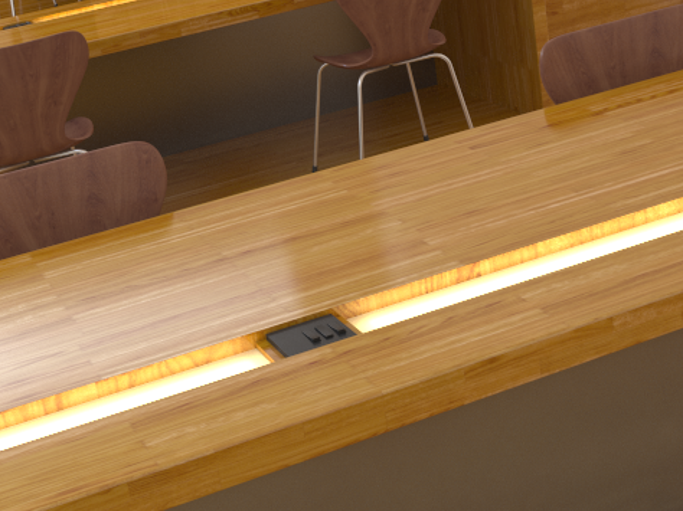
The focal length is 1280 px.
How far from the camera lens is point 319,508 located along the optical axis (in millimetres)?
1422

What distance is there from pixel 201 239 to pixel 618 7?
3.66 meters

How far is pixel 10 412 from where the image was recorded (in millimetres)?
1481

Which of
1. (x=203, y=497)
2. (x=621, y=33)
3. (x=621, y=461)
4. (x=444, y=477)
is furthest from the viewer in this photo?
(x=621, y=33)

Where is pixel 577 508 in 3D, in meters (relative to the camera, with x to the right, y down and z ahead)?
(0.28, 0.30, 1.58)

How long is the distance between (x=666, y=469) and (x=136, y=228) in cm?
87

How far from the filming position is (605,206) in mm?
1812

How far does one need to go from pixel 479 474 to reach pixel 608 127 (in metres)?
0.84

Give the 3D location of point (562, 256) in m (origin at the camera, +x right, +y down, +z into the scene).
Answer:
(0.29, 0.00, 1.73)

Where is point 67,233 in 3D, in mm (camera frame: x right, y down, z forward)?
(-462, -36, 2130)

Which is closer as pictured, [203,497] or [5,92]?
[203,497]

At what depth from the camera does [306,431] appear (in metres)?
1.37

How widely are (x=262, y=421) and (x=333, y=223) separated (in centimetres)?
57

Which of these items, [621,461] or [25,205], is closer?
[621,461]

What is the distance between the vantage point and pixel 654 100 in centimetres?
224

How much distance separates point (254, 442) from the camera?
4.43ft

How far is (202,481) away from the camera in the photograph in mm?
1337

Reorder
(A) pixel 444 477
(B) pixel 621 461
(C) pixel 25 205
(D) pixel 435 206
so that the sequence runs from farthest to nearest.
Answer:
(C) pixel 25 205
(D) pixel 435 206
(B) pixel 621 461
(A) pixel 444 477

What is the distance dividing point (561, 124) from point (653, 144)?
0.67 ft

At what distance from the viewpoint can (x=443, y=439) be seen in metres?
1.47

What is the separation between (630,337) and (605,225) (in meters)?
0.28

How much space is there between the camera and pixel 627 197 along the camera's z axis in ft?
6.01

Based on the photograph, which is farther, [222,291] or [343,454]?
[222,291]
